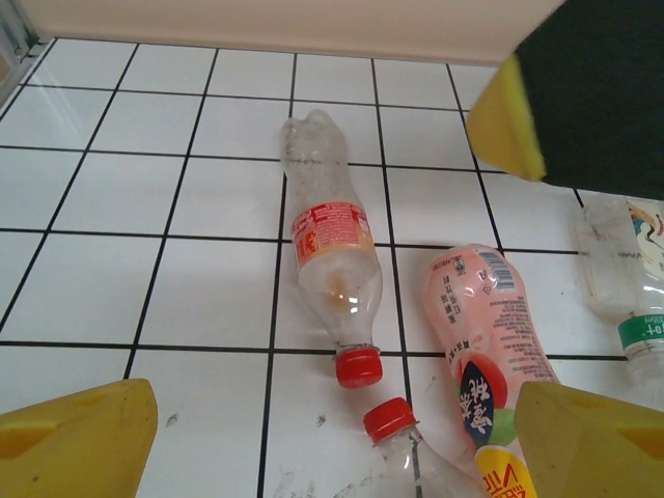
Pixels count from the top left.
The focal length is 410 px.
farther one between the pink bottle at (x=482, y=322) and point (x=382, y=118):
Point (x=382, y=118).
distance from the red-label bottle at (x=332, y=259) to the pink bottle at (x=482, y=322):
107mm.
the red-label bottle at (x=332, y=259) z distance from camera:
284mm.
front-most of point (x=133, y=334), point (x=58, y=205):
Point (x=133, y=334).
proximity winner point (x=616, y=447) vs point (x=131, y=308):
Point (x=616, y=447).
point (x=357, y=353) camera depth:
261mm.
